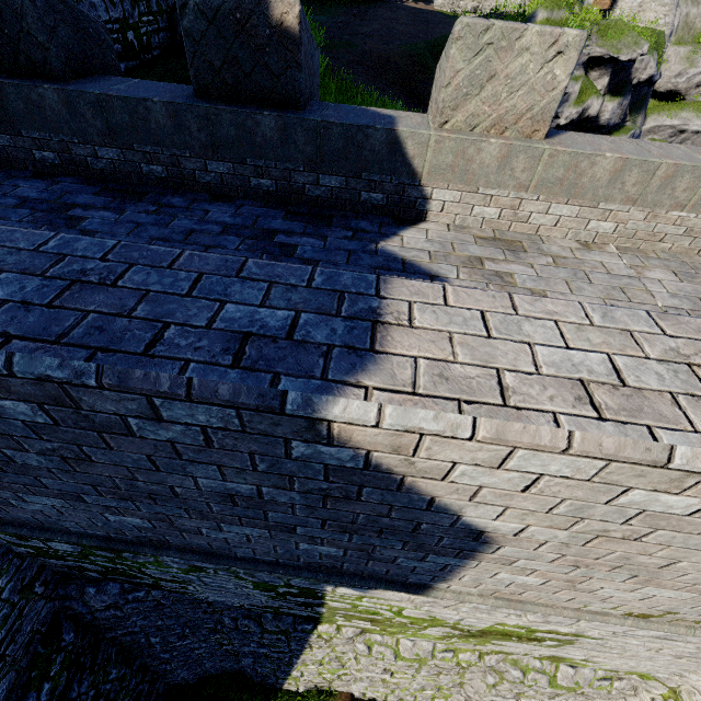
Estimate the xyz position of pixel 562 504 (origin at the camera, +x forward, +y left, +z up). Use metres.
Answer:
(1.70, -1.03, -0.75)

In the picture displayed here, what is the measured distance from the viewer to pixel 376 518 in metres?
2.10

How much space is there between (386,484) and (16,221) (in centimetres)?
504

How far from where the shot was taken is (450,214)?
475cm

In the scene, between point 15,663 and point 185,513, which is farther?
point 15,663

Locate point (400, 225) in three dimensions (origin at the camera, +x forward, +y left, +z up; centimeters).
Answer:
(468, -67, 167)

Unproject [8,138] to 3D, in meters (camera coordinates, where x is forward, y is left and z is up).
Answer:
(4.70, 4.59, 2.84)

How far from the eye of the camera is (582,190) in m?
4.35

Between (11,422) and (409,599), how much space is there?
622cm

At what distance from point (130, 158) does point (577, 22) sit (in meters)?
22.9

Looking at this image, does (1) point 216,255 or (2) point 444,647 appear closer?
(1) point 216,255

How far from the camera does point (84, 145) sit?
4648 mm

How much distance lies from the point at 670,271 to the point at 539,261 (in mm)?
1697

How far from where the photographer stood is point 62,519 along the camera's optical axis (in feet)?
9.53

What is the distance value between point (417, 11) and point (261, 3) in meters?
28.4

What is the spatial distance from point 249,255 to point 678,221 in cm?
539

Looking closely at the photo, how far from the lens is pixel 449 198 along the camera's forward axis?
15.1 ft

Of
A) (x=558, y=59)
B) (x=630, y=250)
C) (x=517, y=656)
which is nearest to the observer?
(x=558, y=59)

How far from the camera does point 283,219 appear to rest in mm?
4520

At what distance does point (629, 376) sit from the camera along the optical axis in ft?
5.21

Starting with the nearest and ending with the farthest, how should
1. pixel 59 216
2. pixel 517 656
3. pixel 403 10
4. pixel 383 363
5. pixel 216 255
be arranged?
pixel 383 363 < pixel 216 255 < pixel 59 216 < pixel 517 656 < pixel 403 10

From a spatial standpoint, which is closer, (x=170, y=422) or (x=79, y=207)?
(x=170, y=422)

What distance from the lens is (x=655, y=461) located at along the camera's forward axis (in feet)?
4.44
